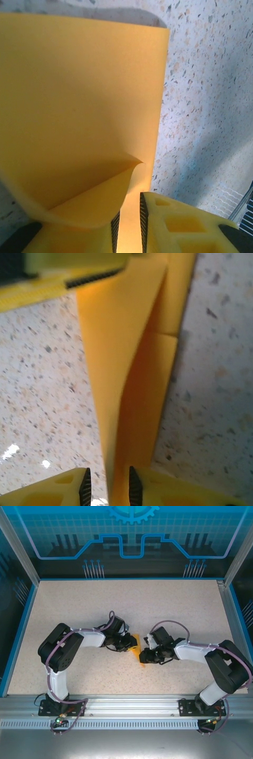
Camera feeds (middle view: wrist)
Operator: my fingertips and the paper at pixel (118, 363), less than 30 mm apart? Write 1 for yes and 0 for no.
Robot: 0
